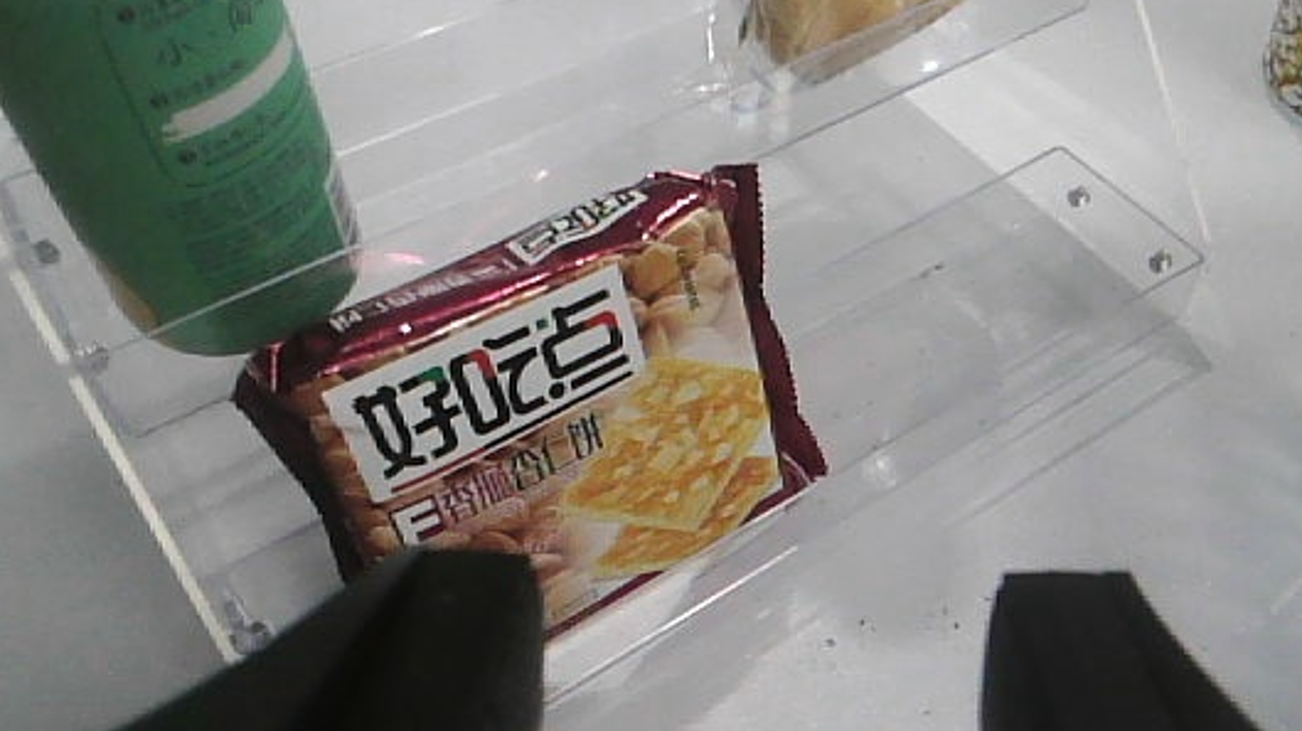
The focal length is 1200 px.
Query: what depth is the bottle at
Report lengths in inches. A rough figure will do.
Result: About 10 inches.
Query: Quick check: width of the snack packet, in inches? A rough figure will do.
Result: About 5 inches.
